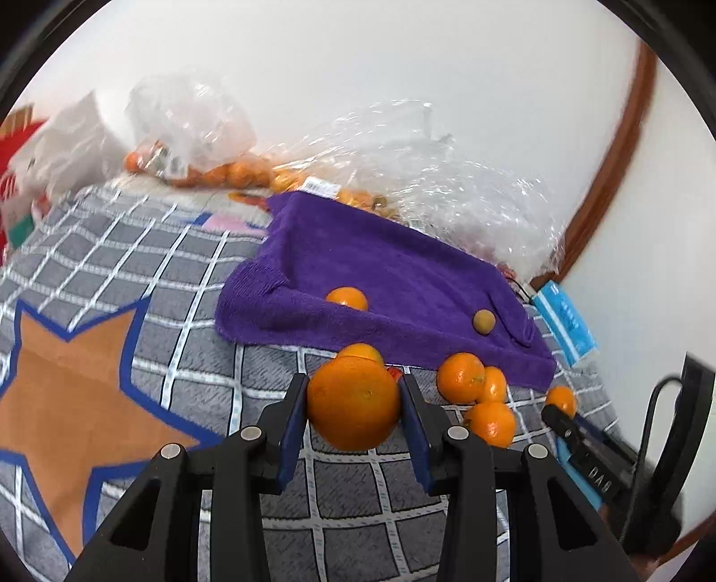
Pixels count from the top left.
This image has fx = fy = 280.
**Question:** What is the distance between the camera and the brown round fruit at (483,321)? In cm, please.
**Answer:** 28.5 centimetres

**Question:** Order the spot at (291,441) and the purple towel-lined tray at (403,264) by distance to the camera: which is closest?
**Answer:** the spot at (291,441)

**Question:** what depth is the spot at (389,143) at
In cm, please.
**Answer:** 36.4 centimetres

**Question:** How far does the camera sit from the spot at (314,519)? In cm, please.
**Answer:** 10.3 centimetres

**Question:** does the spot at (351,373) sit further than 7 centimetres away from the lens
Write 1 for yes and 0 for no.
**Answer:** 1

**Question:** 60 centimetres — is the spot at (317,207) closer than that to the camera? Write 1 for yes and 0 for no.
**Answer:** 1

